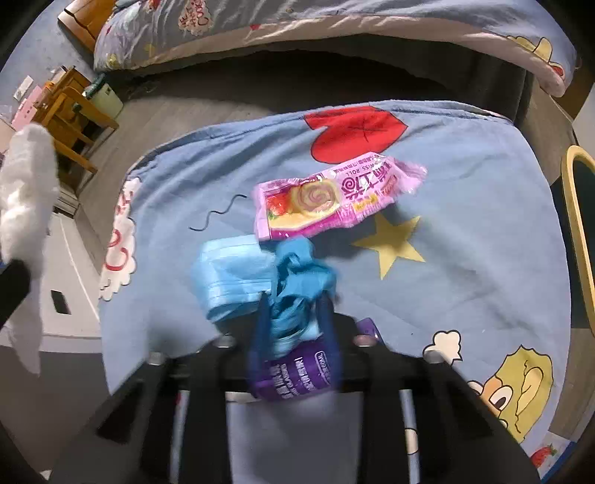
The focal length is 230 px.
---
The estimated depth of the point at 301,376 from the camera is 11.8 centimetres.
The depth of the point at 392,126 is 17.4 centimetres.
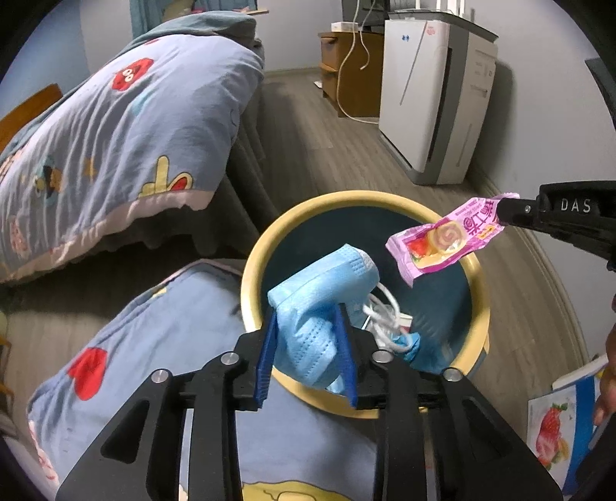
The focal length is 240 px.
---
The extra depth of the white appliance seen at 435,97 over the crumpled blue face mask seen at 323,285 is 36.3 centimetres.
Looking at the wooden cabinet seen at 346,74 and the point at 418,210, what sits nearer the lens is the point at 418,210.
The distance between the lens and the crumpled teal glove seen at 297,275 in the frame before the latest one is 12.3 centimetres.
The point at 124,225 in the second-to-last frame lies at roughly 20.6 centimetres from the camera.
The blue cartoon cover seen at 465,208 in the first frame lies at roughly 14.6 centimetres from the camera.
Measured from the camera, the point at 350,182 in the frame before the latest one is 14.6 centimetres away.
